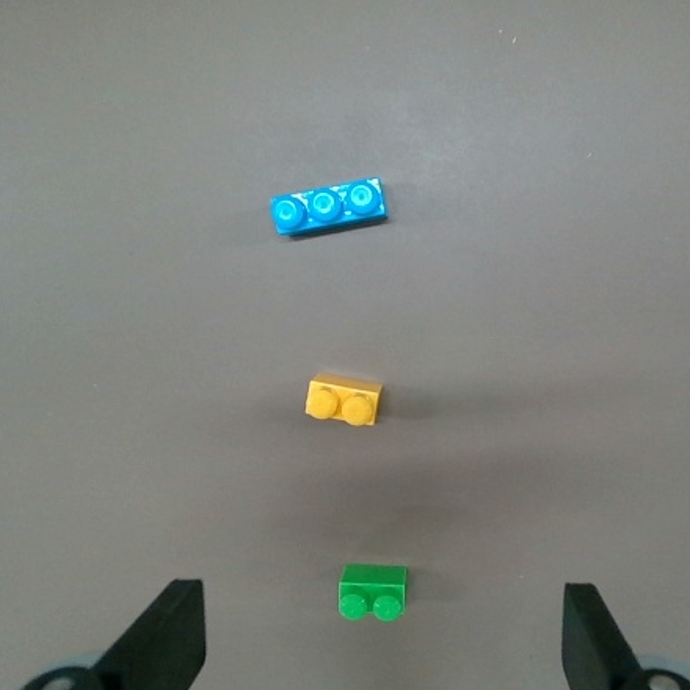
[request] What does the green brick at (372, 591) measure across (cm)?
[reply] 6.5
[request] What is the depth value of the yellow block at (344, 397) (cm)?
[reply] 54.5
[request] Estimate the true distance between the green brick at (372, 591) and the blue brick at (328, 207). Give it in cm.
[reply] 35.7
